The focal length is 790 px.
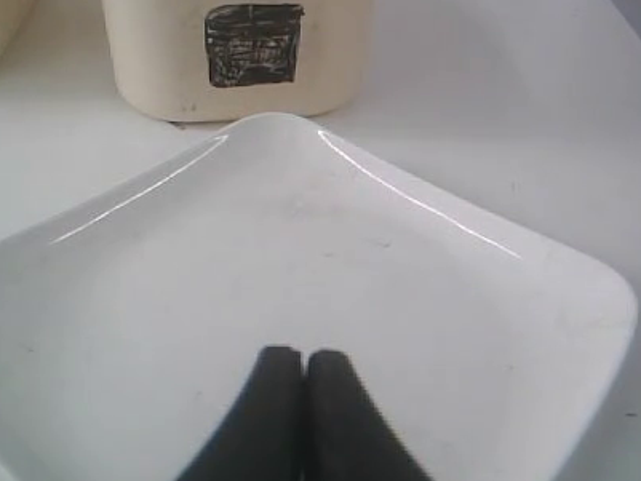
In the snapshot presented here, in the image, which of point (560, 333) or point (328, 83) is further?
point (328, 83)

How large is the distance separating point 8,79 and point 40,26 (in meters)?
0.089

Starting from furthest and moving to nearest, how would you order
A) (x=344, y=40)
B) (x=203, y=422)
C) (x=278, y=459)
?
(x=344, y=40), (x=203, y=422), (x=278, y=459)

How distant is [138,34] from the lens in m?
0.452

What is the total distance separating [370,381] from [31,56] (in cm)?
37.6

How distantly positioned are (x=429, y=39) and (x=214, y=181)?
0.270 meters

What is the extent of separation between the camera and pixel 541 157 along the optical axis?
0.496 metres

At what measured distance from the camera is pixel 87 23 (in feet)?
2.016

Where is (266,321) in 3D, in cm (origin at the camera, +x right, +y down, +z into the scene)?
(-2.5, 3.7, 36.5)

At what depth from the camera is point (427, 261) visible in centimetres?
40.3

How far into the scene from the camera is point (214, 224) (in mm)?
417

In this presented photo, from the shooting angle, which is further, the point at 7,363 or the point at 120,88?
the point at 120,88

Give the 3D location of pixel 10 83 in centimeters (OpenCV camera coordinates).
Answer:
(-21.2, -10.7, 53.2)

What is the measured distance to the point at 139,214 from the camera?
416 mm

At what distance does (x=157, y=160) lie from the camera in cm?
46.8

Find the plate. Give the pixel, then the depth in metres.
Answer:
(274, 240), 0.410 metres

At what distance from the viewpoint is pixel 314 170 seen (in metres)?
0.456

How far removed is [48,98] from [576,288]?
35.3 centimetres
